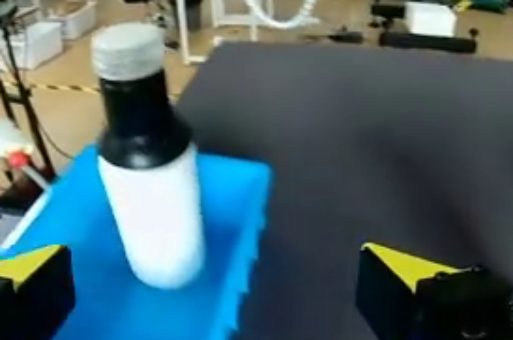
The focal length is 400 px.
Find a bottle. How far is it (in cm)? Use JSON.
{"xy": [145, 148], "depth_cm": 22.1}
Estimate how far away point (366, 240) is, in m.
0.327
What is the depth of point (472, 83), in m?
0.549
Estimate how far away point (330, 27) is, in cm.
286.6
